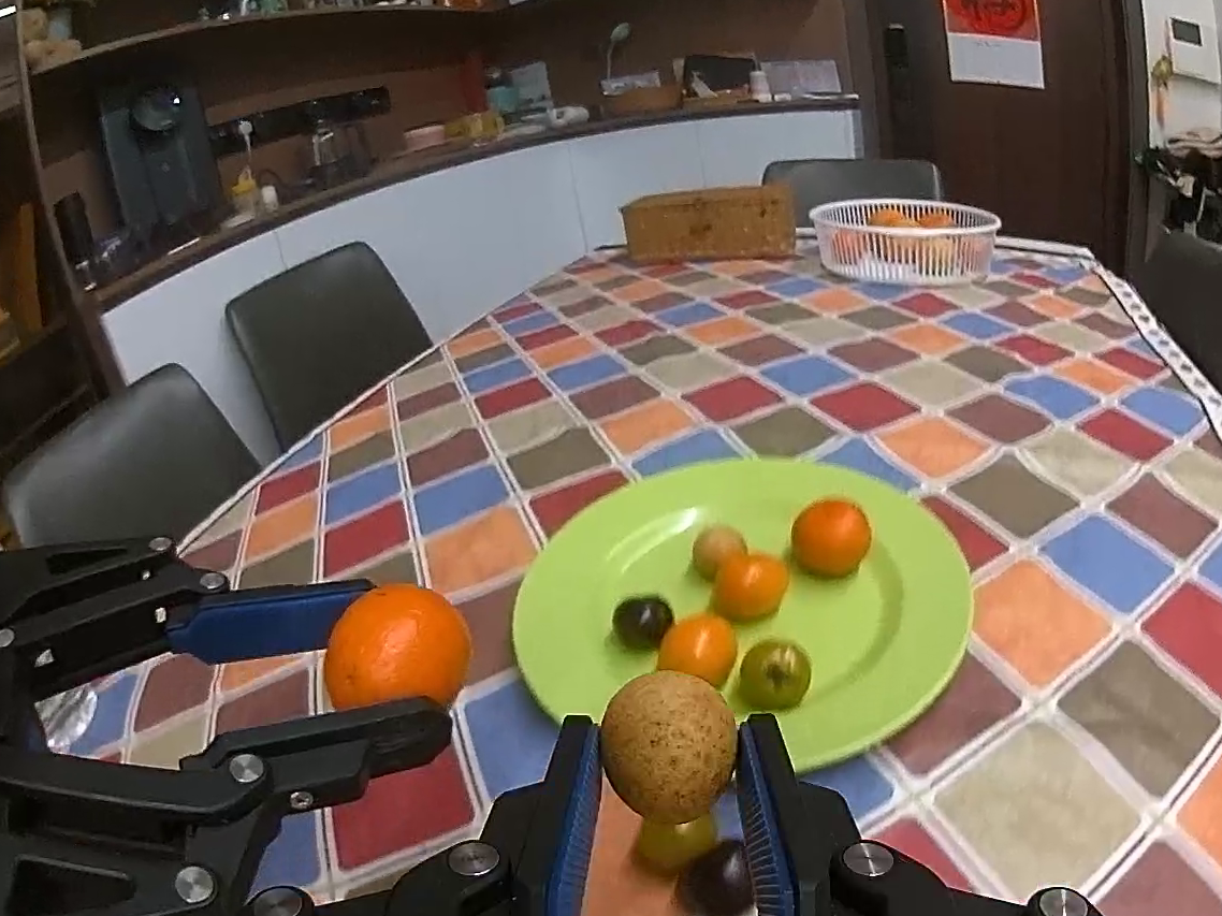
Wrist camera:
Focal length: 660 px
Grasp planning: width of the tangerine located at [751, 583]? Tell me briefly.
Somewhere near 0.034 m.
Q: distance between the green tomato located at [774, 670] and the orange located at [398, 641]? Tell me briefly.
Just about 0.158 m.
